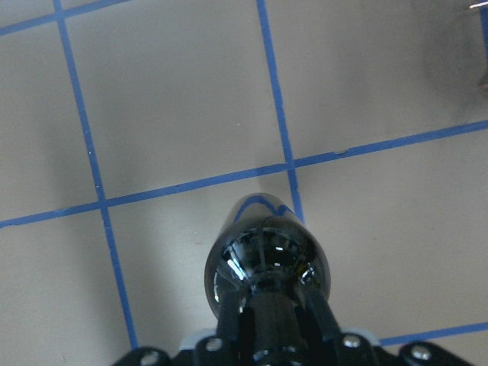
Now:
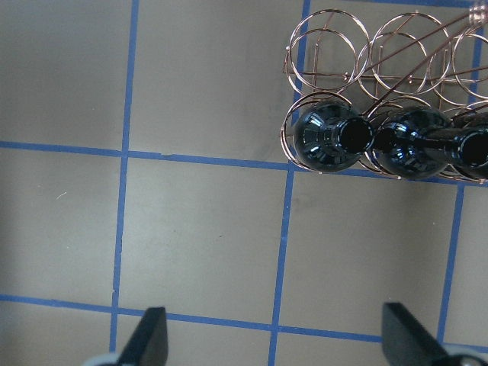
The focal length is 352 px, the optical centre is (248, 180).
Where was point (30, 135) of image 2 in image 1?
[170, 176]
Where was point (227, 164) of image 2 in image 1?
[421, 140]
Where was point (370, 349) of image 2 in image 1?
out of view
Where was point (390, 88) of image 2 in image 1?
out of view
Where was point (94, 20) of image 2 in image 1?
[212, 17]
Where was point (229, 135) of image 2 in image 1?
[415, 104]
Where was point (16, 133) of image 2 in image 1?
[151, 178]
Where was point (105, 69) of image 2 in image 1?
[240, 71]
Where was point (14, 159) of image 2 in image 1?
[157, 210]
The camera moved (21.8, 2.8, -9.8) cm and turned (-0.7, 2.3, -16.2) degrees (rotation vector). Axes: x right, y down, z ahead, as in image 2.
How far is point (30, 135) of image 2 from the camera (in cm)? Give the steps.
Match in image 1: (170, 176)
Lens distortion: small
With the camera's turn undone = (170, 176) rotated by (0.7, -2.3, 16.2) degrees = (160, 148)
Shift in x = 160 - 30 = 130 px
Pixels from centre = 160 - 248 = -88 px
Depth = (focal length * move right - pixels from centre * move ahead) / shift = (352 * 21.8 - (-88) * (-9.8)) / 130 = (7673.6 - 862.4) / 130 = 6811.2 / 130 = 52.4 cm
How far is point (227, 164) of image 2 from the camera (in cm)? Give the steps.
Match in image 1: (421, 140)
Lens distortion: small
With the camera's turn undone = (421, 140) rotated by (0.7, -2.3, 16.2) degrees = (409, 184)
Shift in x = 409 - 227 = 182 px
Pixels from centre = 409 - 248 = 161 px
Depth = (focal length * move right - pixels from centre * move ahead) / shift = (352 * 21.8 - 161 * (-9.8)) / 182 = (7673.6 - (-1577.8)) / 182 = 9251.4 / 182 = 50.8 cm
